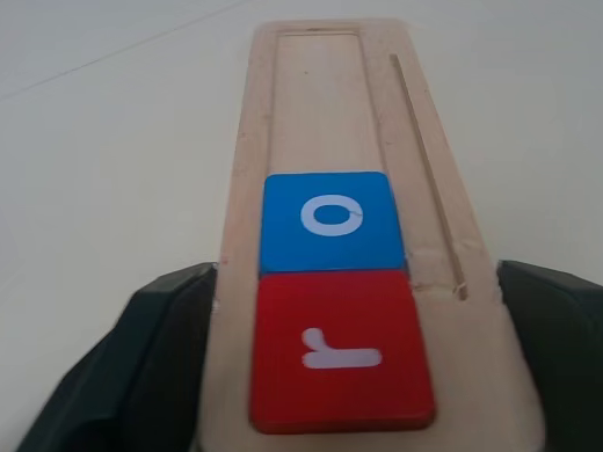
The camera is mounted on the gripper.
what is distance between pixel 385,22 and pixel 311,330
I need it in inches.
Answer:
Roughly 6.2 inches in a straight line.
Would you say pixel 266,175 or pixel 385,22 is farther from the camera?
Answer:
I think pixel 385,22.
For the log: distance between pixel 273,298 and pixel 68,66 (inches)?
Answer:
approx 6.7 inches
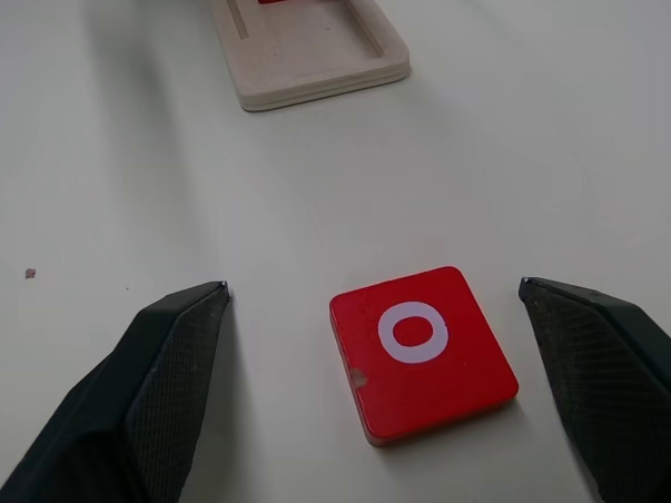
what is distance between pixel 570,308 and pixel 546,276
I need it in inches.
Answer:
Roughly 1.3 inches in a straight line.
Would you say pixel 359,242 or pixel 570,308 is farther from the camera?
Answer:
I think pixel 359,242.
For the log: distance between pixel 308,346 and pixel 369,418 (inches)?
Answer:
approx 1.0 inches
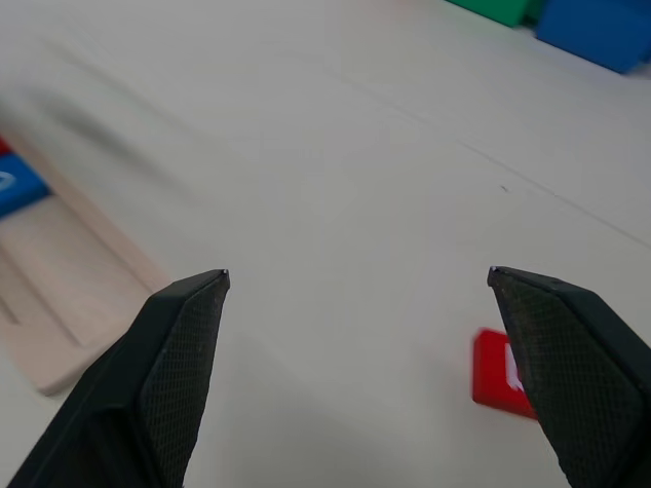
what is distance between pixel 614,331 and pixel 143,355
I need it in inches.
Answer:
Roughly 3.0 inches in a straight line.
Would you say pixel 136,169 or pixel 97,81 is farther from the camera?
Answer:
I think pixel 97,81.
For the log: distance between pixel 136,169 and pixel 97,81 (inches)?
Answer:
approx 3.9 inches
